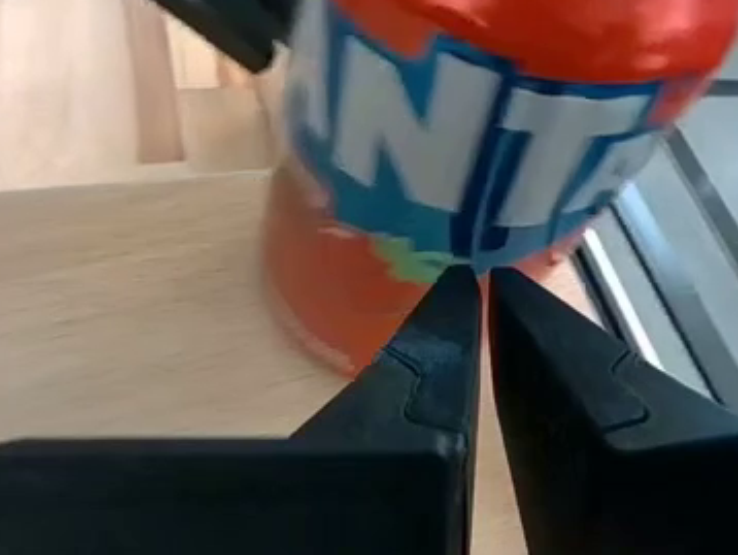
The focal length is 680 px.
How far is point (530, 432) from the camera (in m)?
0.081
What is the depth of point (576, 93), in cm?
8.8
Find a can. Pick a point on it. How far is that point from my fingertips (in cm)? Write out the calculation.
Where the fingertips would meet: pixel (499, 305), depth ≈ 10.9 cm
Can: pixel (499, 69), depth ≈ 8.6 cm
Ahead = object depth - fingertip depth = 8.6 - 10.9 = -2.3 cm
Right of the fingertips ≈ -0.2 cm
Down from the fingertips ≈ -3.4 cm
Distance = sqrt(ahead^2 + right^2 + down^2) = sqrt((-2.3)^2 + (-0.2)^2 + (-3.4)^2) = 4.1 cm
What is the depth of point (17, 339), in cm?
14.6
